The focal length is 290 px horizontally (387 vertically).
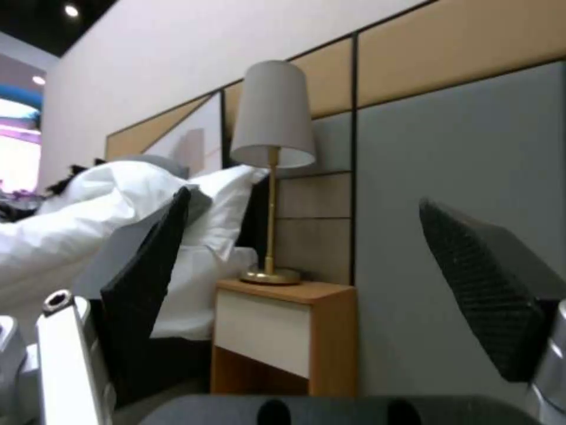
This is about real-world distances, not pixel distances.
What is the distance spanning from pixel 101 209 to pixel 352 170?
72.4 cm

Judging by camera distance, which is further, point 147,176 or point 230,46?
point 230,46

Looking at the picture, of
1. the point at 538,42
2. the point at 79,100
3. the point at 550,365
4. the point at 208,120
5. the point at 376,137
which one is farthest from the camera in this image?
the point at 79,100

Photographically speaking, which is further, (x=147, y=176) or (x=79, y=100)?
(x=79, y=100)

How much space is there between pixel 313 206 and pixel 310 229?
63 millimetres

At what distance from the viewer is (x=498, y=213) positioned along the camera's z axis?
2.320 ft

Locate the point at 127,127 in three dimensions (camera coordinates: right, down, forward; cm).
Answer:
(-109.2, -44.1, 198.9)

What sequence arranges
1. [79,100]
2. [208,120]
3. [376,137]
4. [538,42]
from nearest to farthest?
[538,42]
[376,137]
[208,120]
[79,100]

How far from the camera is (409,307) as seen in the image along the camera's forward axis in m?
0.812

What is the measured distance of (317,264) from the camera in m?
1.008

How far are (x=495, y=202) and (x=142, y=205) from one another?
0.911 metres

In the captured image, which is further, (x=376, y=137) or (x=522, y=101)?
(x=376, y=137)

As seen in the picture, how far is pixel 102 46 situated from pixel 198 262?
2287mm

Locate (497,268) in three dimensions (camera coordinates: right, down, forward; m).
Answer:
(0.062, 0.012, 0.082)

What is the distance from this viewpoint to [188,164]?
1.375 metres

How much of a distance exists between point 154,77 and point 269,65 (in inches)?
49.51

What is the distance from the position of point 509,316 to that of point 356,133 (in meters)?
0.923

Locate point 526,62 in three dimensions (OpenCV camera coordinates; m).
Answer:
(0.593, -0.274, 0.698)

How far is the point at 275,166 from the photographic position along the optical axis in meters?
0.960

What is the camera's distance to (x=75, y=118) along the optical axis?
264.9cm

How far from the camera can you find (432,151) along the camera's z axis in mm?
811

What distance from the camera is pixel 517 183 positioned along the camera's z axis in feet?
2.259

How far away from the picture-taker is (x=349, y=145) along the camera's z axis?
37.99 inches
